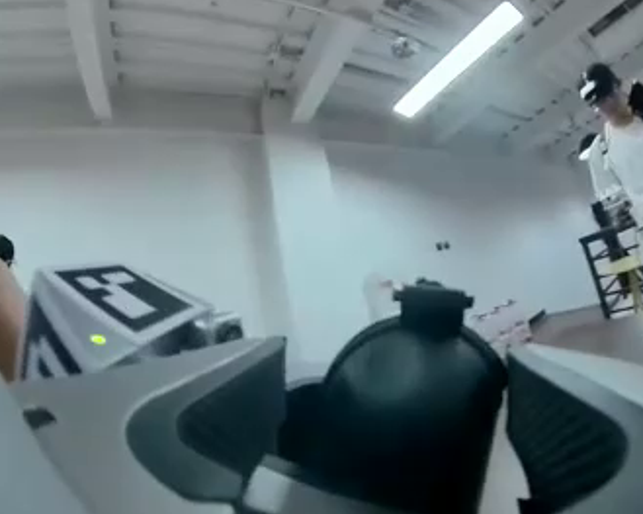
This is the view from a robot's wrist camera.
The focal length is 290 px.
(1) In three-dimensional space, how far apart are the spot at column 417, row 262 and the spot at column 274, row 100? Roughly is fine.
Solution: roughly 2.1 m
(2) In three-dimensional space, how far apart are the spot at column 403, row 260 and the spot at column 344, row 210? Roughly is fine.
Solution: roughly 0.8 m
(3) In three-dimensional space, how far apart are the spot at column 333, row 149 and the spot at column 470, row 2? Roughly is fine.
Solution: roughly 1.9 m
